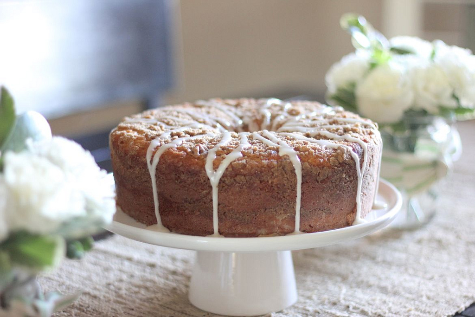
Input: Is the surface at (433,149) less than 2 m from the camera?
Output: Yes
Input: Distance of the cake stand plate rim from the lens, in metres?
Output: 0.733 m
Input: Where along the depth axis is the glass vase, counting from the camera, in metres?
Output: 1.013 m
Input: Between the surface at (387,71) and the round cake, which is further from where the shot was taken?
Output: The surface at (387,71)
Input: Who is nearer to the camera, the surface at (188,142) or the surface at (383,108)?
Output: The surface at (188,142)
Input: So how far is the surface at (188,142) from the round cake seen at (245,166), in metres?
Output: 0.068 m
